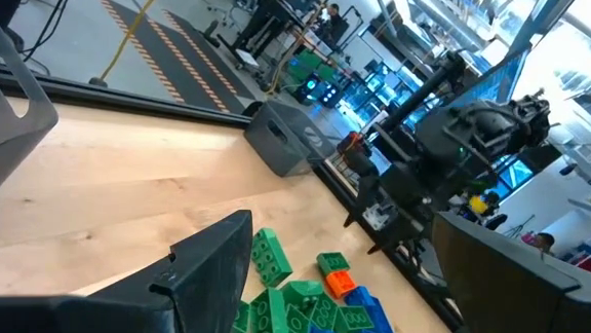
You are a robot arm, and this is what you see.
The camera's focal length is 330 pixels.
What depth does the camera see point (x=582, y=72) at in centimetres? 360
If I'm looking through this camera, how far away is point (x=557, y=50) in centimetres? 367
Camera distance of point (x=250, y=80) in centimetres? 468
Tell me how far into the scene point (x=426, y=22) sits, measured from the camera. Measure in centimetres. 467
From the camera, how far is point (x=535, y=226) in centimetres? 440
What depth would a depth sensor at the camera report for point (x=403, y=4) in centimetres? 469
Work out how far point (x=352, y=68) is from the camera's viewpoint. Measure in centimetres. 476
